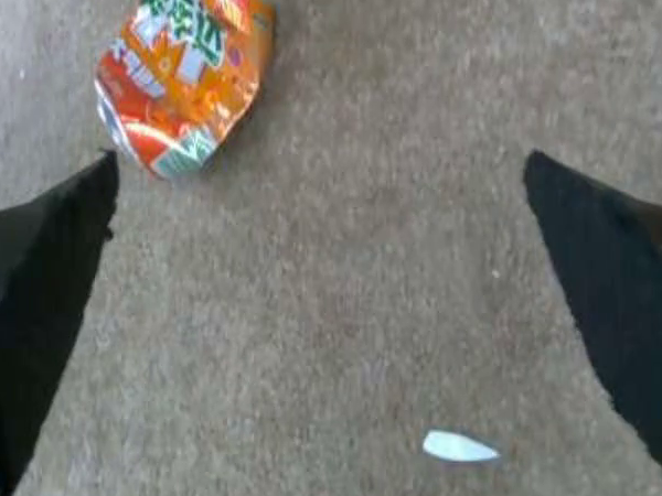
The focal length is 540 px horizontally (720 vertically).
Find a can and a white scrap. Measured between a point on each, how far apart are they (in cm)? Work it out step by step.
Can: pixel (183, 67), depth ≈ 30.3 cm
White scrap: pixel (461, 448), depth ≈ 21.9 cm
Gap across the image ≈ 18.3 cm
Depth gap = 30.3 - 21.9 = 8.4 cm
Total distance = √(gap across the image² + depth gap²) = √(18.3² + 8.4²) = 20.1 cm
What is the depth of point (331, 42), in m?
0.286
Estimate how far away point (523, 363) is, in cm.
21.3
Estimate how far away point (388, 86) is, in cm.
26.4
